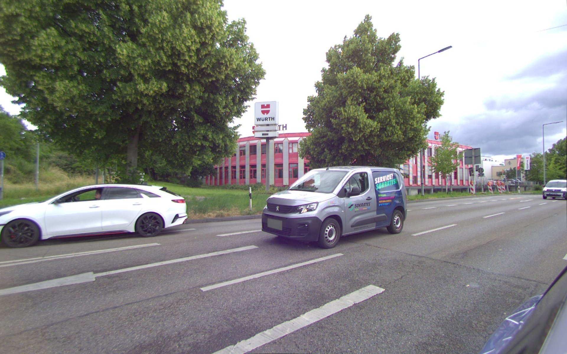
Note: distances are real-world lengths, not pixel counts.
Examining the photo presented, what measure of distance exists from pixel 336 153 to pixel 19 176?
24596mm

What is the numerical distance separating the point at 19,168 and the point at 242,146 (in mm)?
25977

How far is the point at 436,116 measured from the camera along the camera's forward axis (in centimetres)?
1924

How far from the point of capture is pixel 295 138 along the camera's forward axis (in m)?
40.1

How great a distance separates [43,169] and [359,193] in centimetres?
3008

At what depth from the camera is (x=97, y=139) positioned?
11.9m

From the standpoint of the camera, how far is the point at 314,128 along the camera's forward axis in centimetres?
2017

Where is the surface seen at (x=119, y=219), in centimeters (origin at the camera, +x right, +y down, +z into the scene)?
(-408, 113, 747)

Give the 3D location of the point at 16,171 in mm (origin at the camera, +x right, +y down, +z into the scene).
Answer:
(-20853, -163, 23198)

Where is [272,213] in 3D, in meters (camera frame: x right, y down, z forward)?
(-0.16, 0.87, 6.63)

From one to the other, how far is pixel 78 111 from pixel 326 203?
8938mm

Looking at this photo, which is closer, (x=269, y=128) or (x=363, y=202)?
(x=363, y=202)

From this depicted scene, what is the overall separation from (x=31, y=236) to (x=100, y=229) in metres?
1.35

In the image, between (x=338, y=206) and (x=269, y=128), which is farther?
(x=269, y=128)

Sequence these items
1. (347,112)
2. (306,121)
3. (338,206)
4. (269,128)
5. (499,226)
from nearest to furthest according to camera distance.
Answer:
(338,206), (499,226), (347,112), (306,121), (269,128)

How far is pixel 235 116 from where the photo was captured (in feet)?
43.0

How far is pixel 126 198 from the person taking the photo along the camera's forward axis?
25.0 feet

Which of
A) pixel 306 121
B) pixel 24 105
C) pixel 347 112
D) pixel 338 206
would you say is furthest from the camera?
pixel 306 121

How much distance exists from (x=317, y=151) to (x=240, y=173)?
2676cm

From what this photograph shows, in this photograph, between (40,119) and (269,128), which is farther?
(269,128)

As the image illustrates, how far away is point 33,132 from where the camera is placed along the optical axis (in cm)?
1061

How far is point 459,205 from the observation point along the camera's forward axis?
1638 centimetres

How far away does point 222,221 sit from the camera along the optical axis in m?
10.8
